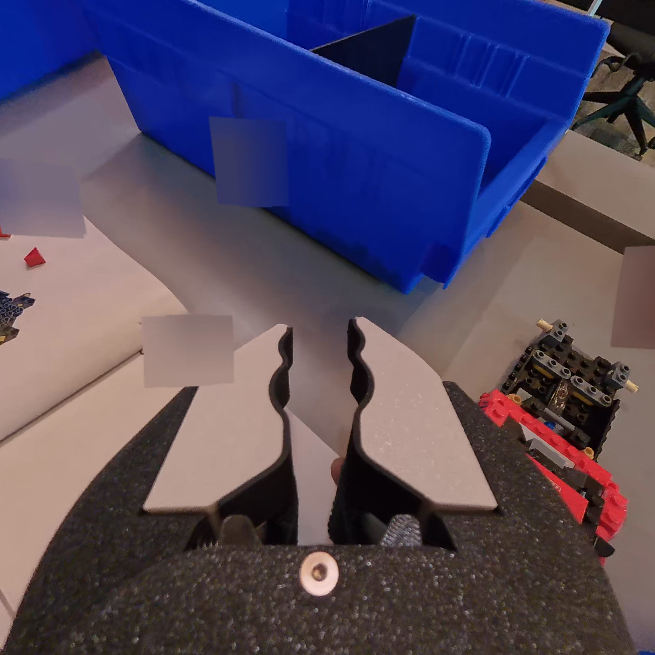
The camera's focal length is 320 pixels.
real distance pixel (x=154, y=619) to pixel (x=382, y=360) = 79 millimetres
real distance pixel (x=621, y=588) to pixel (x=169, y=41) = 353 millimetres
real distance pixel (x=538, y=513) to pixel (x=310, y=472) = 104 millimetres
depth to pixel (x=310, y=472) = 146 millimetres
